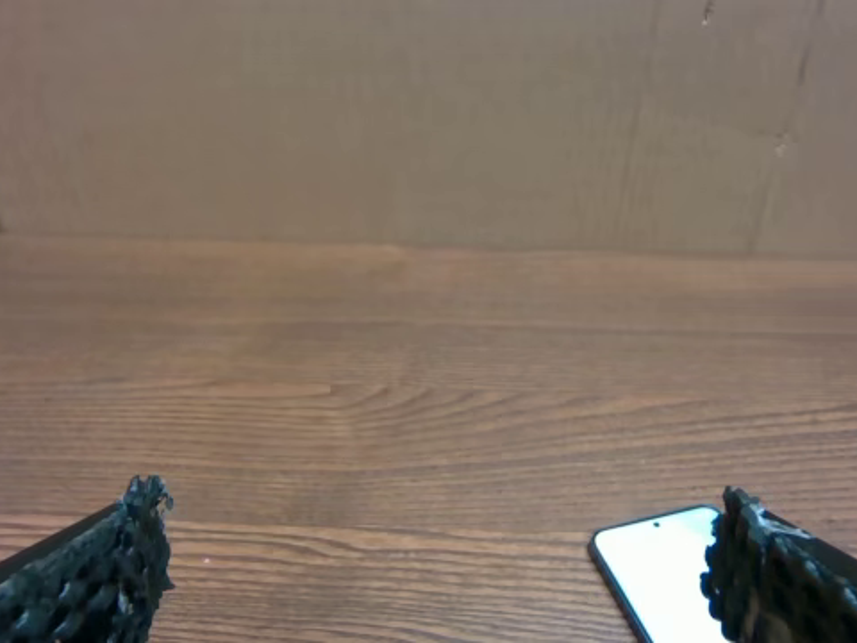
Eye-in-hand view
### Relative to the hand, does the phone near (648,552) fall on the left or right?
right

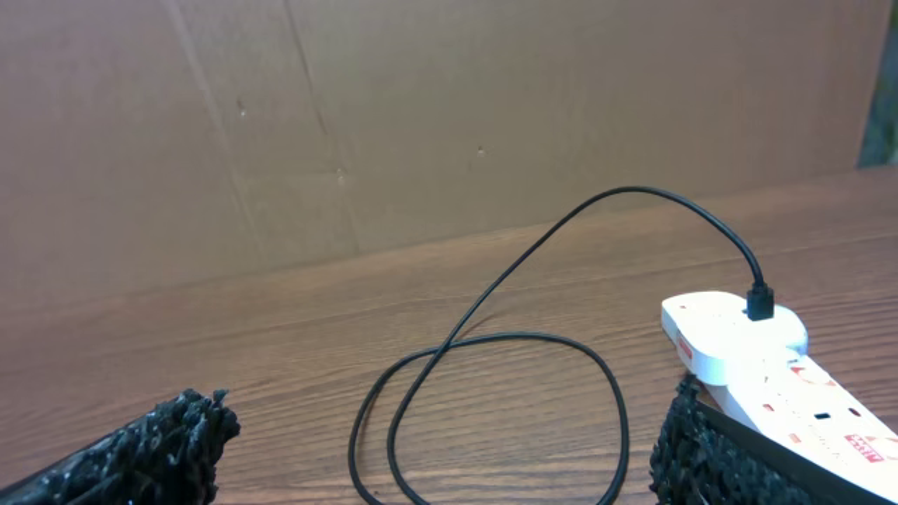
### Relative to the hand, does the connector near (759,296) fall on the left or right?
right

